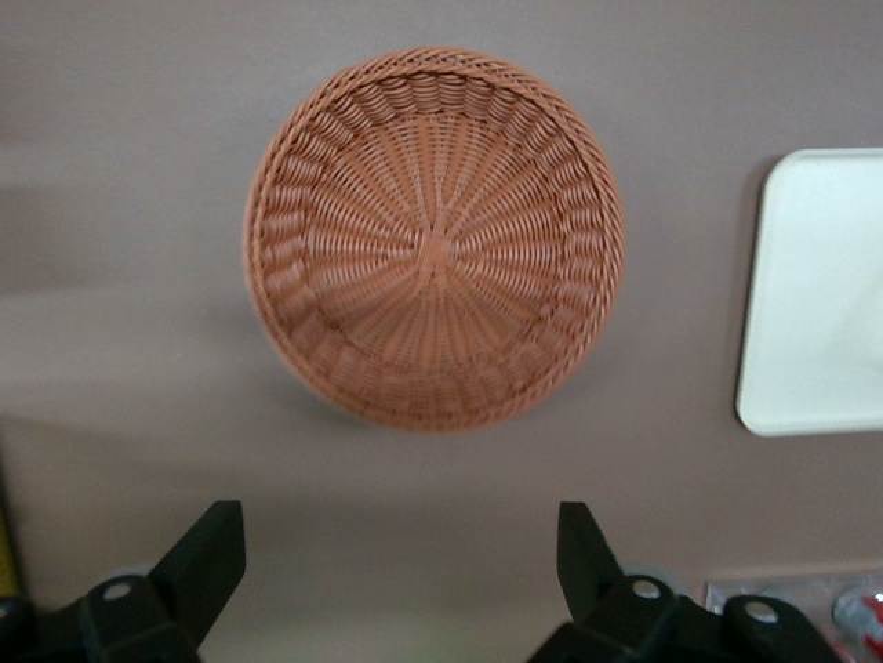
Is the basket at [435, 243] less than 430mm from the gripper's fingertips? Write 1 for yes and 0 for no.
1
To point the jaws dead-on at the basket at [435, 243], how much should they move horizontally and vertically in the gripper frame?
5mm right; 83mm up
